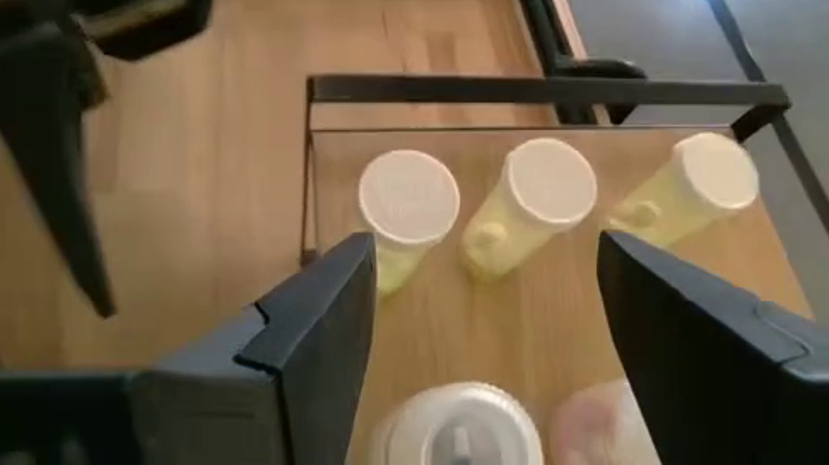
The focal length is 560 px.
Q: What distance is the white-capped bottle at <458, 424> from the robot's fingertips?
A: 45 mm
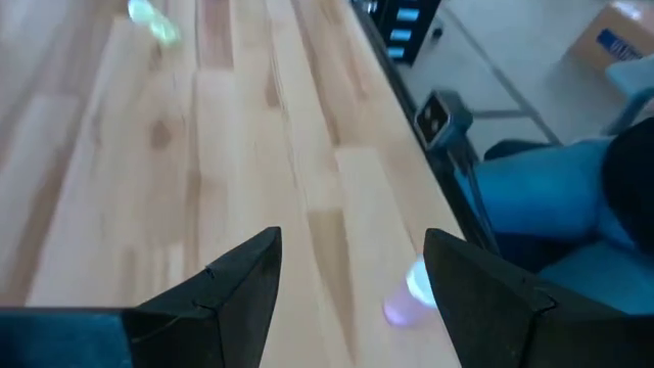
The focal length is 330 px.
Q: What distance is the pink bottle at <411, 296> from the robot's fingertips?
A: 106 mm
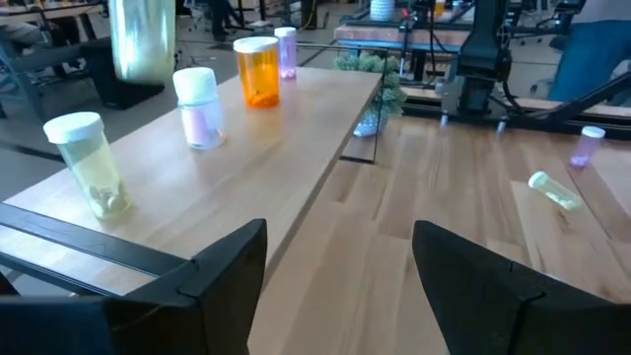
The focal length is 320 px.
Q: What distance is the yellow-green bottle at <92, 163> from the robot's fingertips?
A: 163 mm
